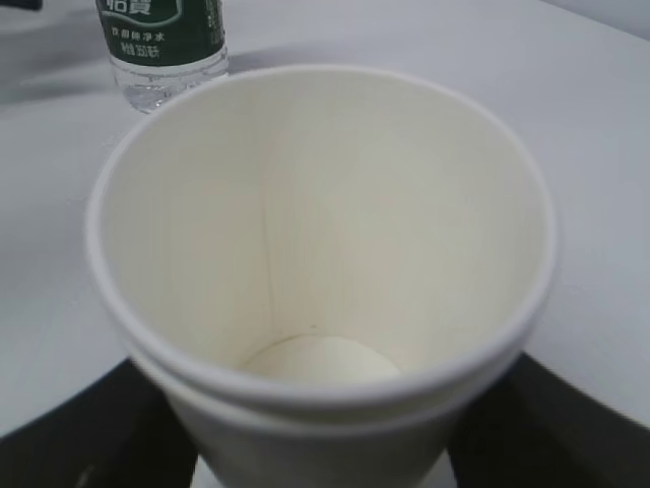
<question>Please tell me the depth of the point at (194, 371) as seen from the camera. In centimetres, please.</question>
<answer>6 cm</answer>
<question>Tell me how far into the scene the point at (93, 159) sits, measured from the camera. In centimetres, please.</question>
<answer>24 cm</answer>
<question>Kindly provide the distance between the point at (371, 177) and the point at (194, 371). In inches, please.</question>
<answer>3 in</answer>
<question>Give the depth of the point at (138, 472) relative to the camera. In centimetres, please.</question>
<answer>7 cm</answer>
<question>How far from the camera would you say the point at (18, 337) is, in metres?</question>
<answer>0.16 m</answer>
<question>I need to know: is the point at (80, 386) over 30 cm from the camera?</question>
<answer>no</answer>
